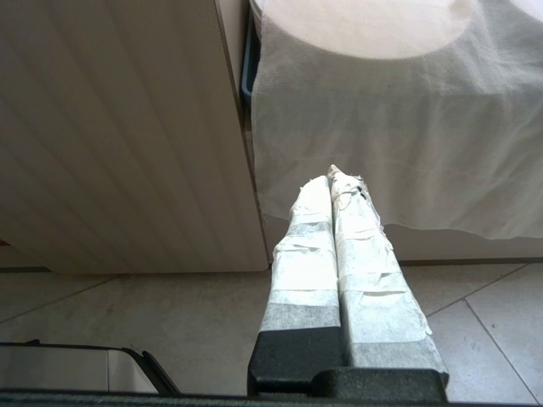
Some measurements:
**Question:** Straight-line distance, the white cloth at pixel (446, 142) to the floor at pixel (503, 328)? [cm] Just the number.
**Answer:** 45.0

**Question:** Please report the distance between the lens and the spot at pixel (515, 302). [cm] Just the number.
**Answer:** 64.8

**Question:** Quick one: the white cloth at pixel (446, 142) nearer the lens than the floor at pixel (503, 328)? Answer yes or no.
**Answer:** Yes

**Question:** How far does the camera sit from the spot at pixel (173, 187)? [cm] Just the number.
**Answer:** 45.9

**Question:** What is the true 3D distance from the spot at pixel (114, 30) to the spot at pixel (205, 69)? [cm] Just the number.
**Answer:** 7.1

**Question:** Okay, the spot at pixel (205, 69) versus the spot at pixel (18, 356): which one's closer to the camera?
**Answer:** spot at pixel (205, 69)

